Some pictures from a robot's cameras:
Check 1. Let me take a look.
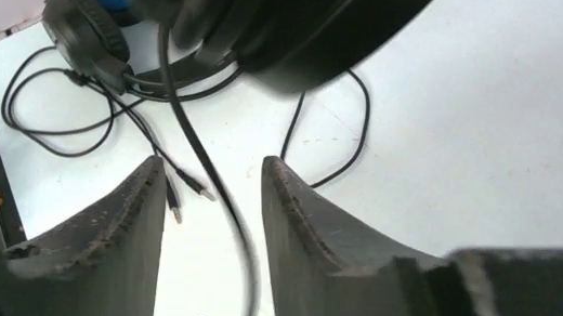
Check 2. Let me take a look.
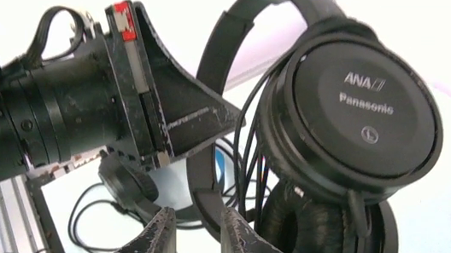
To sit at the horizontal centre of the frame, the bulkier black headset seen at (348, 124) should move left.
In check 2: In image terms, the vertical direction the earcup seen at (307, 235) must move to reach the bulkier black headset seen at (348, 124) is up.
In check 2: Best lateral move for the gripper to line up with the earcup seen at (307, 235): right.
